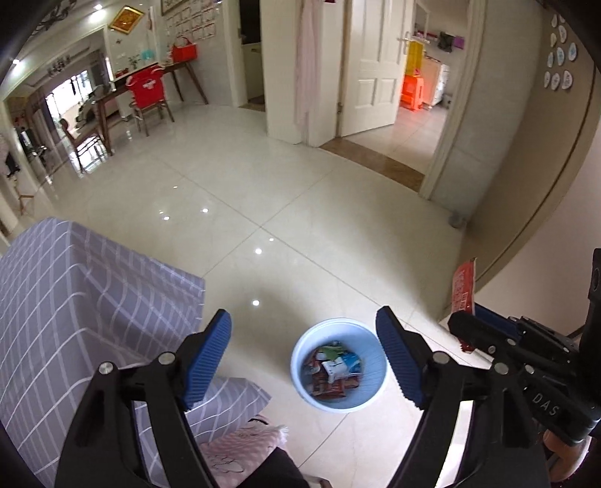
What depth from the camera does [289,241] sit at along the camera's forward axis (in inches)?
40.78

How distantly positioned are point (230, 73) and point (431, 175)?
2227 mm

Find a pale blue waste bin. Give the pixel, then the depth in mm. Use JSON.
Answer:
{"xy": [372, 390], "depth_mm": 491}

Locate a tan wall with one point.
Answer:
[526, 188]

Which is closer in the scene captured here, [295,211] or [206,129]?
[295,211]

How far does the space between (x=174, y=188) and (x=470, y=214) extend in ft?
6.032

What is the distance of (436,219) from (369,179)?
0.477m

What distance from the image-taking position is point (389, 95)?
1.615m

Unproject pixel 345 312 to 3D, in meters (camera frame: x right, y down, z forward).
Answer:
(0.162, 0.231, 0.843)

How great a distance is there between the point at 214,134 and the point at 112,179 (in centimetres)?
103.2

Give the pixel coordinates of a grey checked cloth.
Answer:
[56,300]

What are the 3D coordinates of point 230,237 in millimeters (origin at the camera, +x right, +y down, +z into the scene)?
(-337, -63, 1047)

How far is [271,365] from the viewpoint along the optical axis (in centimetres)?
71.7

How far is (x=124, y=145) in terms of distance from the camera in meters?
1.878

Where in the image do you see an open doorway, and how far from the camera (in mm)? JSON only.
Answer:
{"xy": [413, 124], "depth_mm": 2027}

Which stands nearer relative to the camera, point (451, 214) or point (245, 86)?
point (451, 214)

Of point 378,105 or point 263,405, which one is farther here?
point 378,105

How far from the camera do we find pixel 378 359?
0.544 metres

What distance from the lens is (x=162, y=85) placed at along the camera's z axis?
1.647 m

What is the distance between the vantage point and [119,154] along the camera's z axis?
174.9 centimetres

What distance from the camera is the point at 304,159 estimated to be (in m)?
1.445
